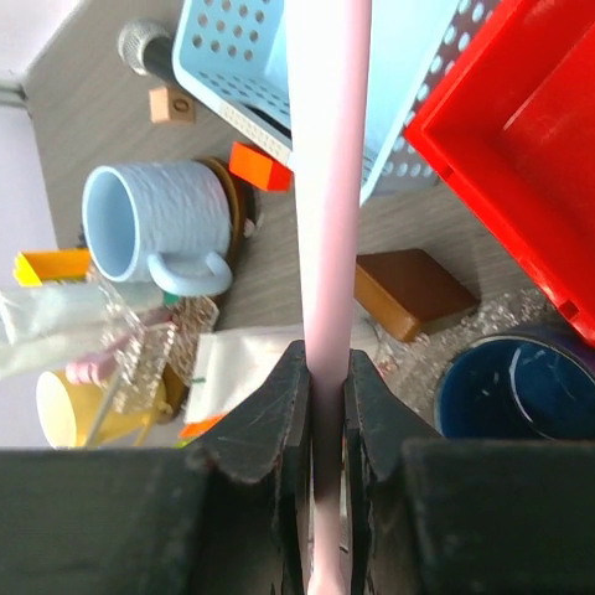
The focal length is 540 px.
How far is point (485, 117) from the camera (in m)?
0.30
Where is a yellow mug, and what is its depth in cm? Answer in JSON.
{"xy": [67, 402], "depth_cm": 48.6}
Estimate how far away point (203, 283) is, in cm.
41.6
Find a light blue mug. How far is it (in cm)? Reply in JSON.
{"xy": [155, 210], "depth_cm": 40.5}
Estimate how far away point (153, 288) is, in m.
0.49
